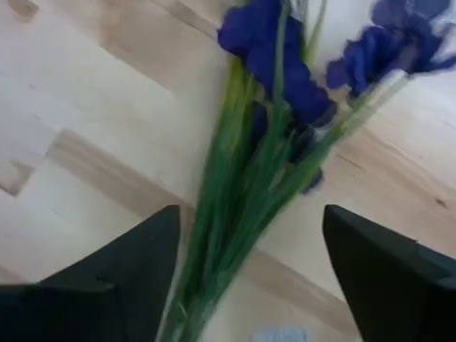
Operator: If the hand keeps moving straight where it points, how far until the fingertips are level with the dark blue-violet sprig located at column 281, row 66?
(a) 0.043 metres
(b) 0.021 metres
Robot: (a)
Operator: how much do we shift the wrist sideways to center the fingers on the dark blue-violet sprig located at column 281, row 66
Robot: 0.011 metres to the right
